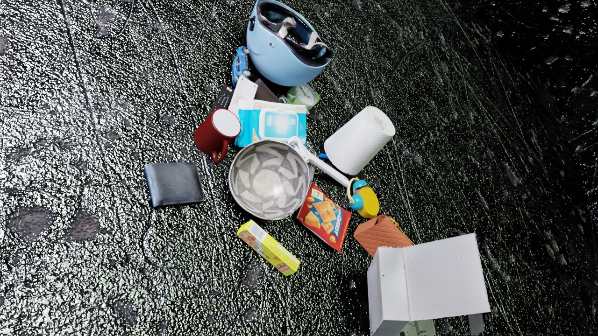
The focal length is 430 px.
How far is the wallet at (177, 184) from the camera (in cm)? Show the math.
Edges: (147, 184), (201, 184)
Physical span: about 10.7 cm
Apparent span = 201 - 147 = 54 px
Depth = focal length * physical span / apparent span = 430 * 10.7 / 54 = 85.2 cm
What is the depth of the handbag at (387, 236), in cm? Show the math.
Edges: (353, 235), (414, 244)
Physical span: about 16.1 cm
Apparent span = sqrt((414 - 353)^2 + (244 - 235)^2) = 62 px
Depth = focal length * physical span / apparent span = 430 * 16.1 / 62 = 111.7 cm
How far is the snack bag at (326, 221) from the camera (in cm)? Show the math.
Edges: (311, 182), (339, 252)
Physical span: about 18.6 cm
Apparent span = sqrt((339 - 311)^2 + (252 - 182)^2) = 75 px
Depth = focal length * physical span / apparent span = 430 * 18.6 / 75 = 106.6 cm
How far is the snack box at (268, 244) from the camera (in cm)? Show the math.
Edges: (241, 225), (295, 272)
Physical span: about 15.3 cm
Apparent span = sqrt((295 - 241)^2 + (272 - 225)^2) = 72 px
Depth = focal length * physical span / apparent span = 430 * 15.3 / 72 = 91.4 cm
